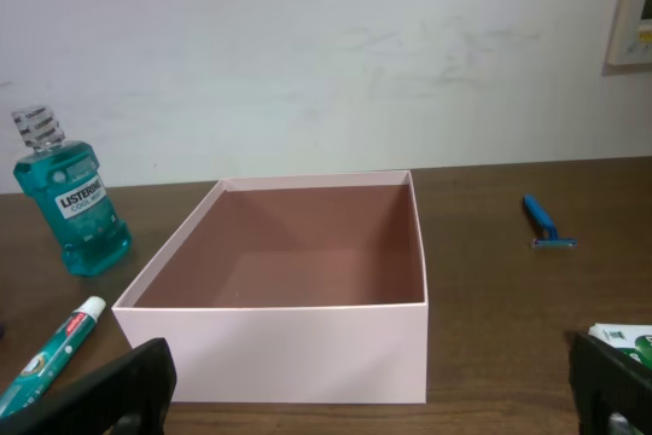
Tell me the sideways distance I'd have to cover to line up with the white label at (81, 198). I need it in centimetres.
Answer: Left by 29.1 cm
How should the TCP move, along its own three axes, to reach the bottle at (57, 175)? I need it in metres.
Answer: Left by 0.301 m / down by 0.051 m / forward by 0.290 m
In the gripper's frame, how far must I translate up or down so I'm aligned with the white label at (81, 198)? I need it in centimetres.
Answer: Down by 7.9 cm
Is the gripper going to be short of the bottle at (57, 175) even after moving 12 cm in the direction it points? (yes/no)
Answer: Yes
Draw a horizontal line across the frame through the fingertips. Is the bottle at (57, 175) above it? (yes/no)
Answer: Yes
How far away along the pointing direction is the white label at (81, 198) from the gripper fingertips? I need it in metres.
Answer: 0.299 m
